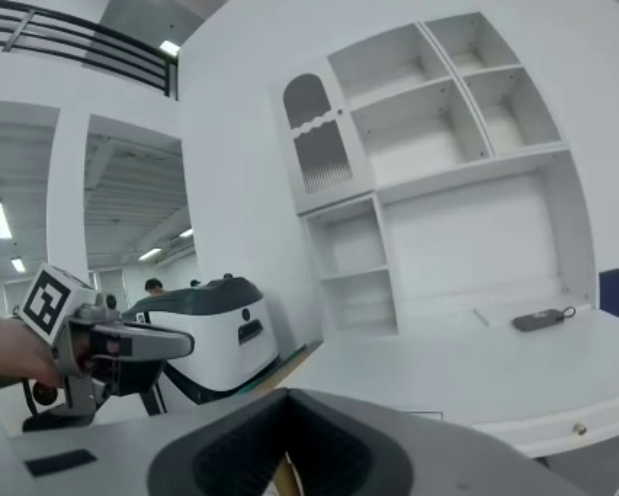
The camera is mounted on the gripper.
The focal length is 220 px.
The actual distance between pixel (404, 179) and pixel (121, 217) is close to 4.225 m.
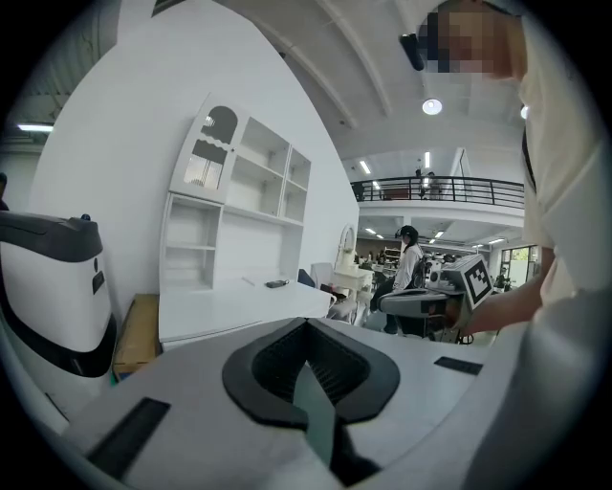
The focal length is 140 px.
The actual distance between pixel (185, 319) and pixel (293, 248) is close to 1.000 m.
